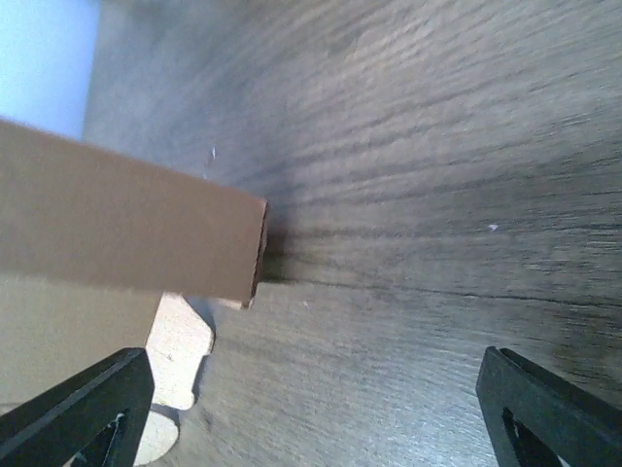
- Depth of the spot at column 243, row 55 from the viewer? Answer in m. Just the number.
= 0.257
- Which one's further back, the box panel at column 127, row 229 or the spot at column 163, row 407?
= spot at column 163, row 407
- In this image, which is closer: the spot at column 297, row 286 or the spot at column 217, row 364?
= spot at column 297, row 286
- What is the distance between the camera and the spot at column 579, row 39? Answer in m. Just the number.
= 0.107
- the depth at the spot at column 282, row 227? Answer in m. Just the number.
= 0.201
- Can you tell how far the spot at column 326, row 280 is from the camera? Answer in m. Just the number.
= 0.172
